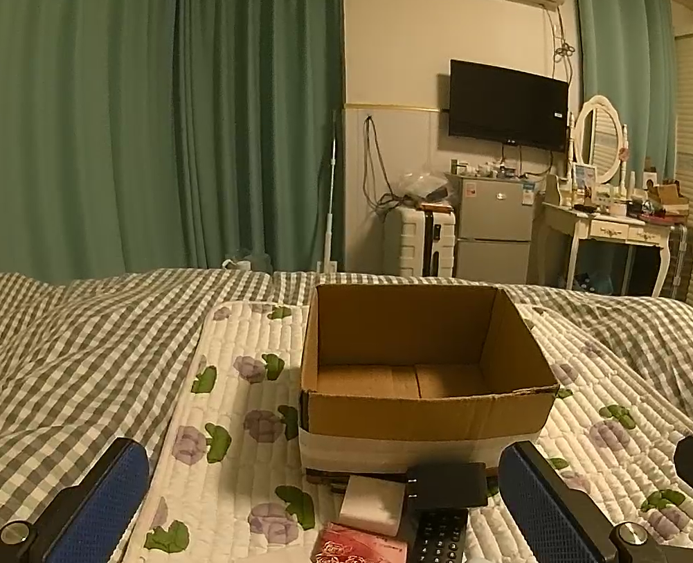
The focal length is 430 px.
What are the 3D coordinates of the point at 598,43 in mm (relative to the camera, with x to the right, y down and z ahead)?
(1554, -1495, 1986)

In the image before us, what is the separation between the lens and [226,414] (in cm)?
41.1

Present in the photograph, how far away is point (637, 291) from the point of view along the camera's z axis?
88.53 inches

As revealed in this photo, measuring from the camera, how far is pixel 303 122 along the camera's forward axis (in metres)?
2.242

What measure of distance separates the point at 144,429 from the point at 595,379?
512 millimetres

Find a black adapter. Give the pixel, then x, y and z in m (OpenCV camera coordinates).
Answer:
(446, 485), at (0.082, 0.160, 0.305)

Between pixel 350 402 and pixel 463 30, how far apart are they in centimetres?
240.9

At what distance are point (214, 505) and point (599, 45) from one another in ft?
9.520

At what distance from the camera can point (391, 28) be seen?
206.1cm

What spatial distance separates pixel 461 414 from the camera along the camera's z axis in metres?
0.312

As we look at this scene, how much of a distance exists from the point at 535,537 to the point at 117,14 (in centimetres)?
197.6

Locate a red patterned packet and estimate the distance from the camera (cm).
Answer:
[360, 557], 27.5 cm

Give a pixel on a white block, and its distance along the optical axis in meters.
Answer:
[373, 505], 0.316 meters

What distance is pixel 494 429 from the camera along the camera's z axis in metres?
0.323

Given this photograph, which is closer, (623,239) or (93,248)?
(93,248)

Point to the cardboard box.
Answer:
(426, 377)

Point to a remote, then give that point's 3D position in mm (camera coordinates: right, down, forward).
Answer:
[436, 547], at (76, 211, 289)

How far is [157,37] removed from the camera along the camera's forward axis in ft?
5.874

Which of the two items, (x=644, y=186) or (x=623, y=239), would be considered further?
(x=644, y=186)

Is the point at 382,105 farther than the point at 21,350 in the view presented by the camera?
Yes

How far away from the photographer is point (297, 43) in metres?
2.115

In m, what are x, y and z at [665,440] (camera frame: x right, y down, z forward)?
(0.334, 0.152, 0.325)
